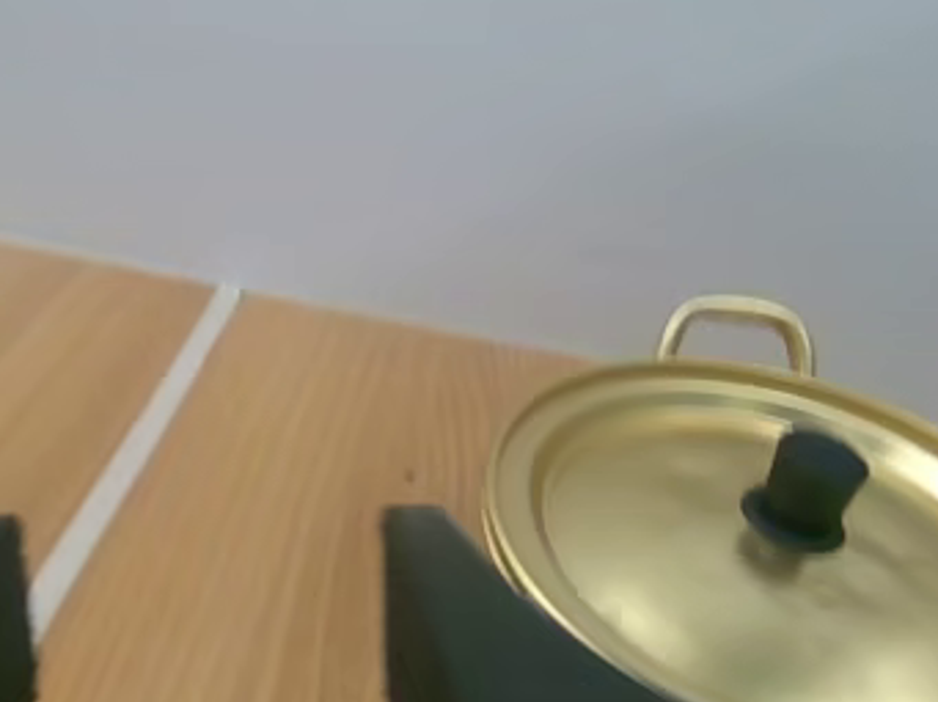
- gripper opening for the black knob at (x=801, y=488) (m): 0.022
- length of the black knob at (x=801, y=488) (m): 0.033
